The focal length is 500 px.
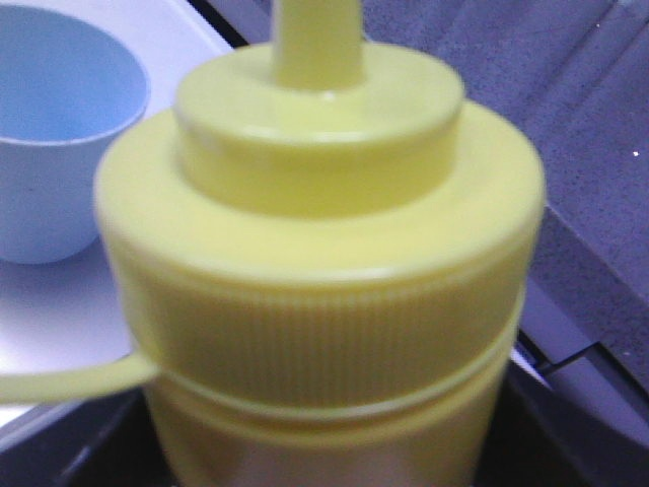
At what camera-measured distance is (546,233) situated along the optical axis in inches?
11.97

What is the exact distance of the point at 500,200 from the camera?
6.7 cm

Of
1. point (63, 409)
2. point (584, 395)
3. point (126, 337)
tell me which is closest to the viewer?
point (63, 409)

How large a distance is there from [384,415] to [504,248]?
2.6cm

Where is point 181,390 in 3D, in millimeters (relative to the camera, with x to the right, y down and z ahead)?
(-18, 21, 66)

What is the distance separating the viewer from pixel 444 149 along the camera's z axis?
6.3 cm

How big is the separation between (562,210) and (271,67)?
27.8 cm

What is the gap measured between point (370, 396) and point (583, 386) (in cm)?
33.8

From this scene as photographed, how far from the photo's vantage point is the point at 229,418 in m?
0.065

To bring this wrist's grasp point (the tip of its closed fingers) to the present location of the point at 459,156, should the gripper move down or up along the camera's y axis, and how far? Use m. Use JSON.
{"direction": "up", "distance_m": 0.043}

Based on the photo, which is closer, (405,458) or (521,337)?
(405,458)

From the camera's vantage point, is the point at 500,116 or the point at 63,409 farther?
the point at 500,116

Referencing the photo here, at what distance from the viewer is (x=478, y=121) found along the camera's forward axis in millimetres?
84

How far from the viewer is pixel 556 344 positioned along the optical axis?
34.5 centimetres

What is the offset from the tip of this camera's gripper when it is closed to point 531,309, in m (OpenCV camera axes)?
(0.143, 0.022, 0.232)

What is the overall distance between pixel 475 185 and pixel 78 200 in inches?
6.40

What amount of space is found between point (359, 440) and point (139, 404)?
0.033 meters

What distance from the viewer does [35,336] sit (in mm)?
198

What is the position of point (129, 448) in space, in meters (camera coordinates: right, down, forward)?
(-0.027, 0.031, 0.071)

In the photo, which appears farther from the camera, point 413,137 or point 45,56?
point 45,56

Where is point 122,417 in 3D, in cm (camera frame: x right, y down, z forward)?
(-2.7, 2.6, 6.9)

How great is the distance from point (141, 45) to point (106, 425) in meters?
0.380

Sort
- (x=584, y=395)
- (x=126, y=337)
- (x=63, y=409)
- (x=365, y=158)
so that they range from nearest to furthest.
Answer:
1. (x=365, y=158)
2. (x=63, y=409)
3. (x=126, y=337)
4. (x=584, y=395)

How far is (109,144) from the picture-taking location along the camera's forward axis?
16.7 centimetres

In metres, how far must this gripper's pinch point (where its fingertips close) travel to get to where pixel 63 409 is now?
0.118

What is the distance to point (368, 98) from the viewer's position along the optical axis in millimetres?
62

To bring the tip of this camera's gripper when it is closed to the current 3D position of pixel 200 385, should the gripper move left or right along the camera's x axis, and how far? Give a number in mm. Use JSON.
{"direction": "left", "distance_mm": 18}
